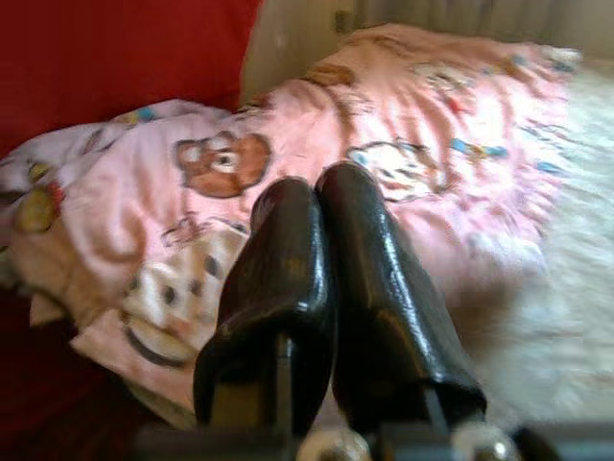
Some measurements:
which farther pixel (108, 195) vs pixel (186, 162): pixel (186, 162)
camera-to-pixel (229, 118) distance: 0.891m
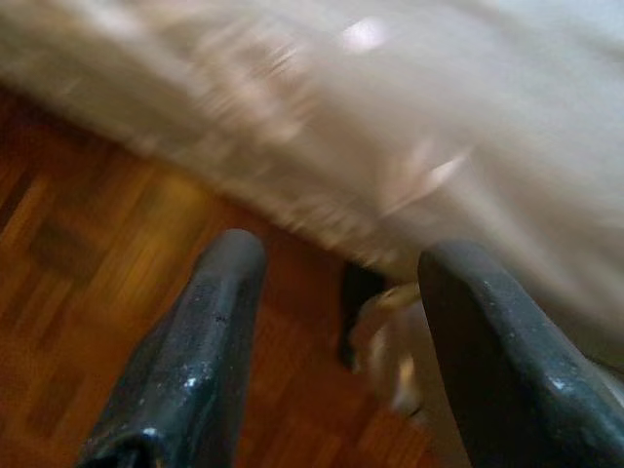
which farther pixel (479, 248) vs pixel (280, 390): pixel (280, 390)
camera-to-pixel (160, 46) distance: 0.270m
